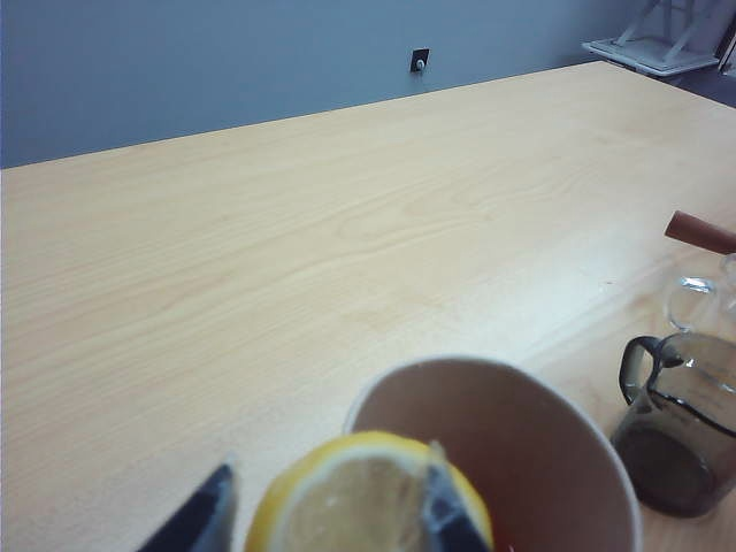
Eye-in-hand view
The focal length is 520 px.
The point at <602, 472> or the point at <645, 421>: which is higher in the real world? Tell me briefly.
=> The point at <602, 472> is higher.
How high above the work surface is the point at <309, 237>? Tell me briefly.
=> Its height is 0 millimetres.
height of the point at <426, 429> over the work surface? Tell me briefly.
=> It's 76 millimetres up.
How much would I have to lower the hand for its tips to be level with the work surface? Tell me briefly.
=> I'd estimate 119 millimetres.
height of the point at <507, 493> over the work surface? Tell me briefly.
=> Its height is 58 millimetres.
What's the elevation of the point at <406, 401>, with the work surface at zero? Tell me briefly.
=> Its height is 86 millimetres.
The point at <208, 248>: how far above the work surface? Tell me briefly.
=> Its height is 0 millimetres.
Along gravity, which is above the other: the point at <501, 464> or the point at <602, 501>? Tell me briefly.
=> The point at <602, 501> is higher.
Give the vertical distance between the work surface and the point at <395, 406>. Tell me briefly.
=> It's 87 millimetres up.
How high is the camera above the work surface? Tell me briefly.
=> It's 208 millimetres up.
